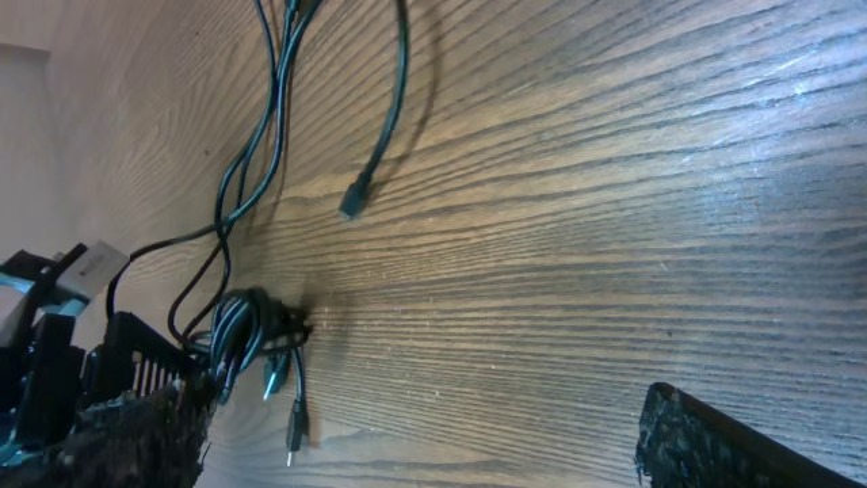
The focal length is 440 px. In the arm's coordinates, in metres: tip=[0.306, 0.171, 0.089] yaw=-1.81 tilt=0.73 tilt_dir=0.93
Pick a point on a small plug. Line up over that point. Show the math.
Small plug: pixel (300, 422)
Spot straight below the gripper: (595, 300)
Error right in the picture ≈ -0.214 m
Error up in the picture ≈ -0.141 m
Picture right, in the arm's axes = (cos(yaw), sin(yaw)) = (cos(-1.81), sin(-1.81)) = (-0.237, -0.972)
Picture up, in the arm's axes = (-sin(yaw), cos(yaw)) = (0.972, -0.237)
Move = error right × picture right + error up × picture up = -0.214 × (-0.237, -0.972) + (-0.141) × (0.972, -0.237) = (-0.086, 0.241) m
Target = tip + move = (0.306, 0.171) + (-0.086, 0.241) = (0.220, 0.412) m
Length of the move = √((-0.086)² + 0.241²) = 0.256 m
Lined up to begin with (within 0.02 m)? 0.256 ≥ 0.02, so no
